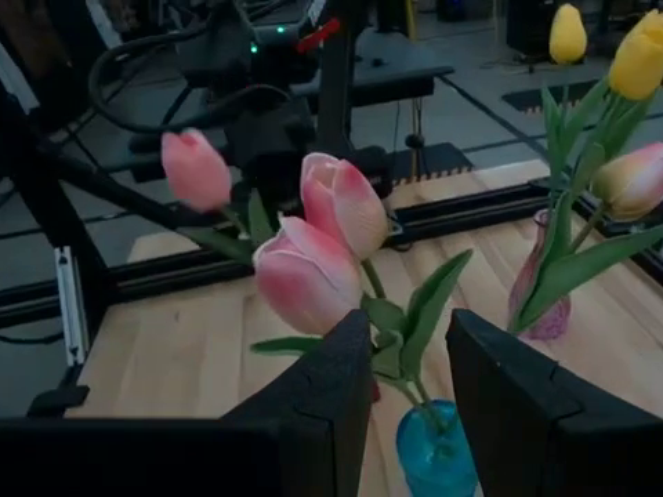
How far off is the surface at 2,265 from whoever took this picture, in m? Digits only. 2.468
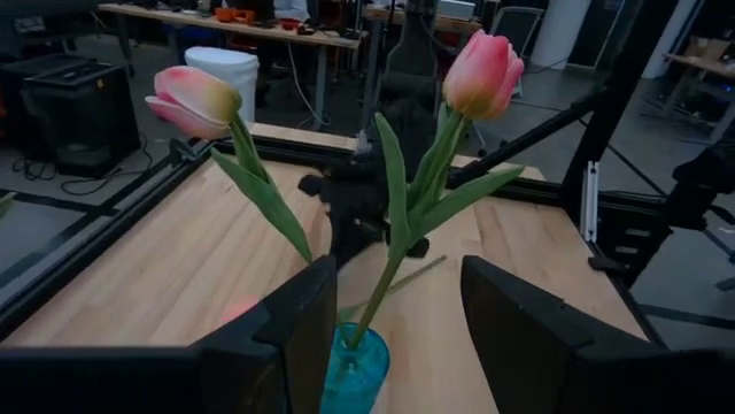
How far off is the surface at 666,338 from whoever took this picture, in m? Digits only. 1.635
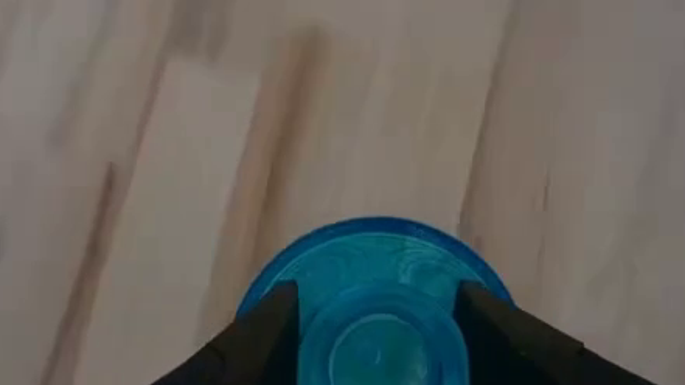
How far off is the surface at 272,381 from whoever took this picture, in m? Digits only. 0.070
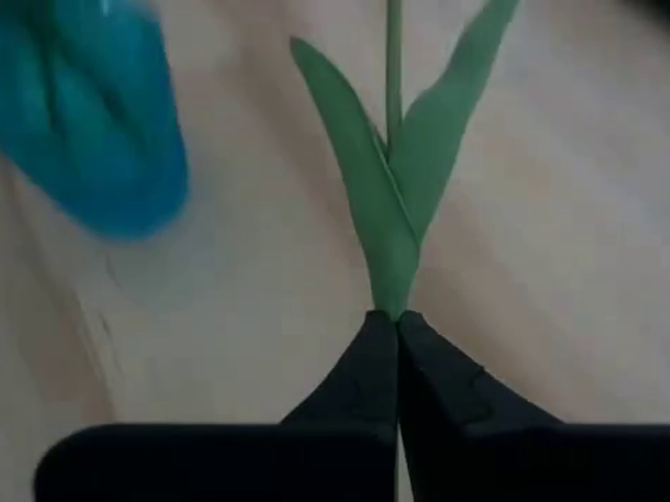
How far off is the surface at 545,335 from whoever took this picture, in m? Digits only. 0.175
